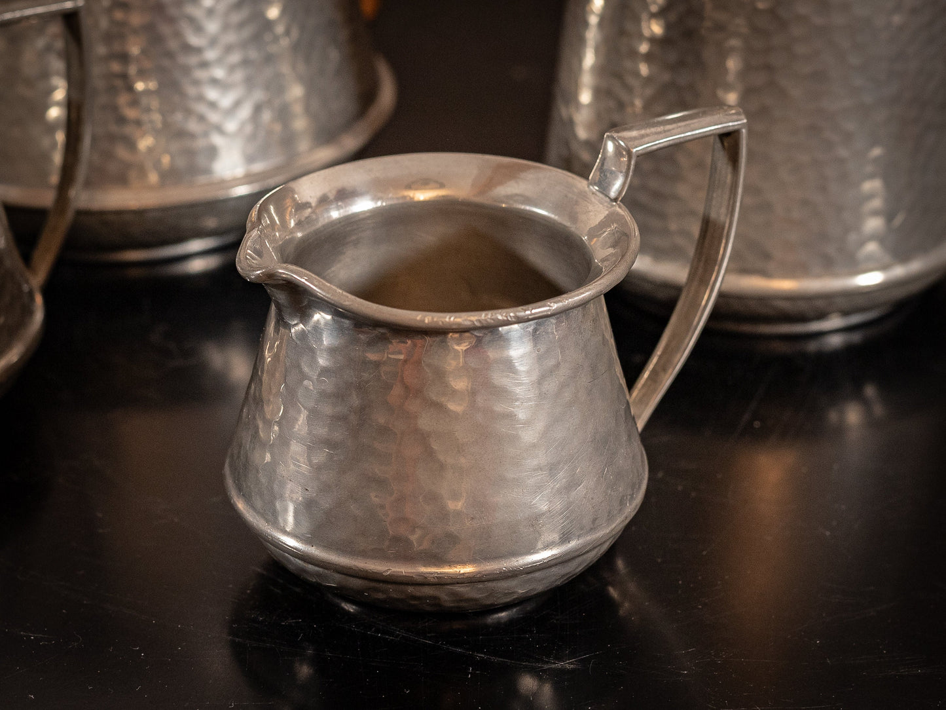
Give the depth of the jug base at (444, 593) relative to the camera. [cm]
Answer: I'd say 30.0 cm.
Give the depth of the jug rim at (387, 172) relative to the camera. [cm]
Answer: I'd say 33.1 cm.
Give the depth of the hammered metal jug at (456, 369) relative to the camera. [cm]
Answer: I'd say 28.7 cm.
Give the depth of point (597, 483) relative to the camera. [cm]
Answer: I'd say 30.5 cm.
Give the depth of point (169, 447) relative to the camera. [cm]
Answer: I'd say 37.8 cm.
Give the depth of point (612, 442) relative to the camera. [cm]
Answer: I'd say 30.9 cm.
